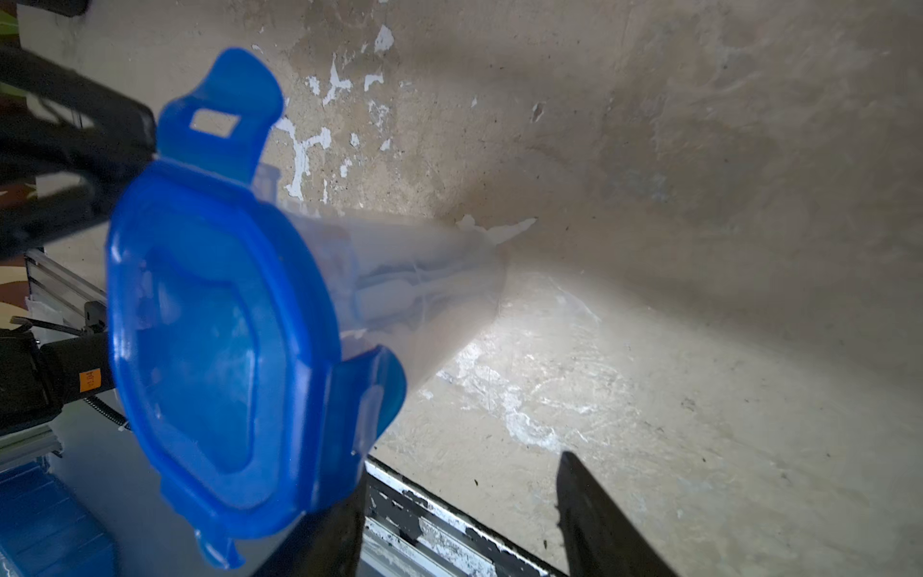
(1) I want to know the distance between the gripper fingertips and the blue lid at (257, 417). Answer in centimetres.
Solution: It measures 6 centimetres.
